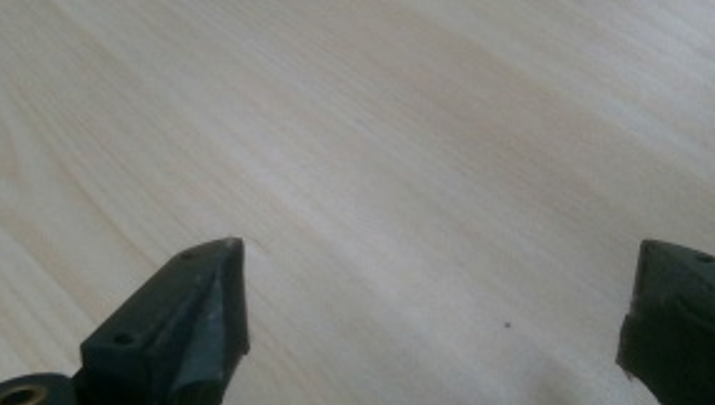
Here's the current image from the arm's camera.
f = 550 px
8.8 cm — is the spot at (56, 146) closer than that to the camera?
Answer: no
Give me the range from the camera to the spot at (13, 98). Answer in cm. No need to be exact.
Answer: 18 cm
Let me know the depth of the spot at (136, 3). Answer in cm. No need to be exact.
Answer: 20 cm
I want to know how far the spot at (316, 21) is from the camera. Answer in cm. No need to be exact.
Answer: 19 cm
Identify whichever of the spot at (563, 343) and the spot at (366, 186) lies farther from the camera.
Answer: the spot at (366, 186)
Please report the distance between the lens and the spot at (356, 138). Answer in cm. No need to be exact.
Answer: 16 cm
